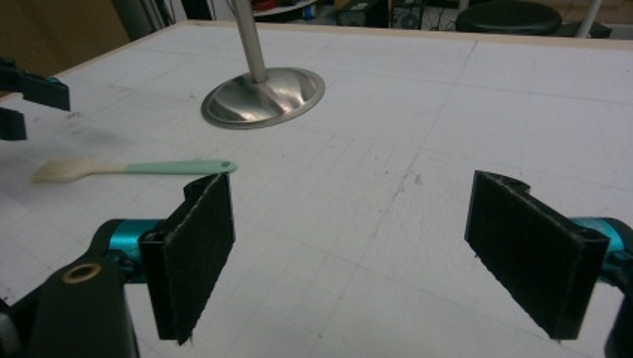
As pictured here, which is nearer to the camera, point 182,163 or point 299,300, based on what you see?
point 299,300

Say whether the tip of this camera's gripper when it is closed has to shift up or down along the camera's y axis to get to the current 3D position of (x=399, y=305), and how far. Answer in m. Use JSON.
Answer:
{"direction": "down", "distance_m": 0.063}

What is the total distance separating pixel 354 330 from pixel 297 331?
0.030 metres

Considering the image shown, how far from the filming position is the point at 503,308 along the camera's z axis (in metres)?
0.169

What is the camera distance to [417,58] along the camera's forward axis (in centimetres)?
41.3

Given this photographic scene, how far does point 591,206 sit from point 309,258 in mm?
186

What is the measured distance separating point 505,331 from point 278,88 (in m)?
0.307

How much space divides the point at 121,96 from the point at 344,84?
306mm

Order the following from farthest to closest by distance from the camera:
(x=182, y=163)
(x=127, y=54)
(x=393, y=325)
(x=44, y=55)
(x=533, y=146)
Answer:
1. (x=44, y=55)
2. (x=127, y=54)
3. (x=182, y=163)
4. (x=533, y=146)
5. (x=393, y=325)

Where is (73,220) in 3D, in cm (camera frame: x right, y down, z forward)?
(-19.7, 3.4, 26.2)

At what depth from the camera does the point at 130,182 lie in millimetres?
291

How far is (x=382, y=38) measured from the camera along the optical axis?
48.6 centimetres

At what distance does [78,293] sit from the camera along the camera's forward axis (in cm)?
5.4

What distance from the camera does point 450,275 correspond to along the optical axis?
18.6 centimetres

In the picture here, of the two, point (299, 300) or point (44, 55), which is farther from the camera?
point (44, 55)

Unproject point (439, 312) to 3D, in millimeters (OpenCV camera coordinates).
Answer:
(65, 71, 171)

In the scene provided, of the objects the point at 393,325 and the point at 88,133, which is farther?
the point at 88,133

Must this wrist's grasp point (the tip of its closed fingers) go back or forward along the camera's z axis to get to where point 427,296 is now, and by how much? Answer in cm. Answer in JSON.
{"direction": "forward", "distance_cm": 6.6}

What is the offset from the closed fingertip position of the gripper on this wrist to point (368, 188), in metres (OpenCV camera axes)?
(0.030, 0.001, 0.135)

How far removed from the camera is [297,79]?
1.264ft

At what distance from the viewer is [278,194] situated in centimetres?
25.5

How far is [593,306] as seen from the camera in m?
0.164

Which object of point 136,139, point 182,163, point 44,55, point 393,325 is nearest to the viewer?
point 393,325

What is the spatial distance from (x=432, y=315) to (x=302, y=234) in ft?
0.308

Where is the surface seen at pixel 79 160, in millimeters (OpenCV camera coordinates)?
(-242, -18, 329)

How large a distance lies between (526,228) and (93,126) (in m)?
0.450

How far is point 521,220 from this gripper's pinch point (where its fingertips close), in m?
0.054
